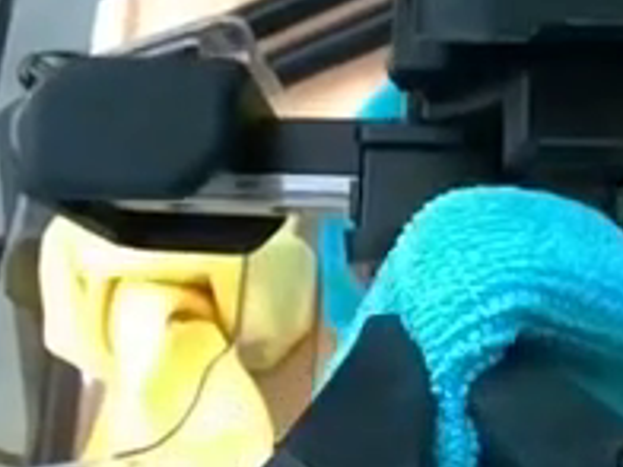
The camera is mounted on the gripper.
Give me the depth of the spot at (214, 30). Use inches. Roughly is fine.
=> 28
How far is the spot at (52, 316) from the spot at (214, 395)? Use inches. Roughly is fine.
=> 4
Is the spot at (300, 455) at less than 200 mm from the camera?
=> yep
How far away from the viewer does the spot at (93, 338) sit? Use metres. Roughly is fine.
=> 0.52
